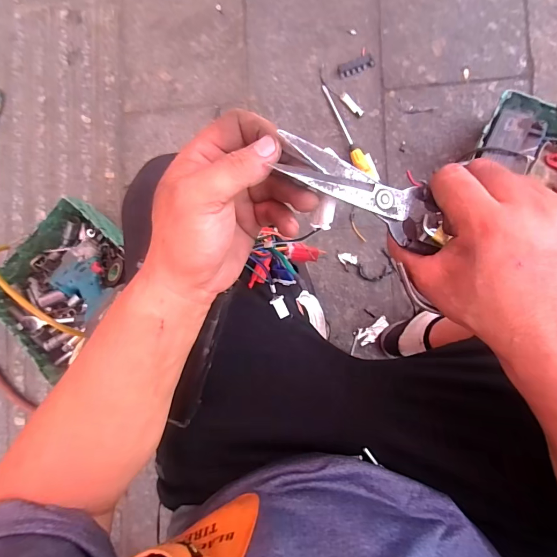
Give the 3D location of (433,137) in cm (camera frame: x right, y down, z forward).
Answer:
(33.7, -31.0, 78.5)

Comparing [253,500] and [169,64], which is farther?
[169,64]

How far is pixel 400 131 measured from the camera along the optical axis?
0.79 meters

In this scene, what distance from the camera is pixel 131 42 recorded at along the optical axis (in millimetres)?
860

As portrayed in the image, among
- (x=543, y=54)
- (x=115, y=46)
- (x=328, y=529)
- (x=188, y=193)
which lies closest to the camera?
(x=188, y=193)

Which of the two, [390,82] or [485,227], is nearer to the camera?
[485,227]

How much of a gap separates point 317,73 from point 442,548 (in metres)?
0.85

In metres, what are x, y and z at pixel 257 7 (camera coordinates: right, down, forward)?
(-0.051, -0.641, 0.827)

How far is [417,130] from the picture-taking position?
78.8 centimetres

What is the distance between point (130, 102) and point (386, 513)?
0.94 m

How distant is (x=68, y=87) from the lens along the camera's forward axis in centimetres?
86.8

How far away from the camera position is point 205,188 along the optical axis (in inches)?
8.42

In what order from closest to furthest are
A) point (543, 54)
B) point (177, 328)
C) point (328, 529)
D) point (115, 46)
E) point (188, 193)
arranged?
1. point (188, 193)
2. point (177, 328)
3. point (328, 529)
4. point (543, 54)
5. point (115, 46)

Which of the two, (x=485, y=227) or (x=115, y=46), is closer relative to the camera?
(x=485, y=227)

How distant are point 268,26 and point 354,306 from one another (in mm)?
677

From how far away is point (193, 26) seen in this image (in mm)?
843

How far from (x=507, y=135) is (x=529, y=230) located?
563mm

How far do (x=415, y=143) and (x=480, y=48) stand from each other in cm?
24.5

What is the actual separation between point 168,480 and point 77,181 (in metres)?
0.73

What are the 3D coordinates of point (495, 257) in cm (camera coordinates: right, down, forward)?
(13.4, -1.4, 22.7)

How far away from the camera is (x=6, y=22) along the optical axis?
0.90 m

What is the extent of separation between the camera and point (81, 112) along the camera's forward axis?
0.86 m

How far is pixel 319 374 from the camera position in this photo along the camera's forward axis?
0.39 meters
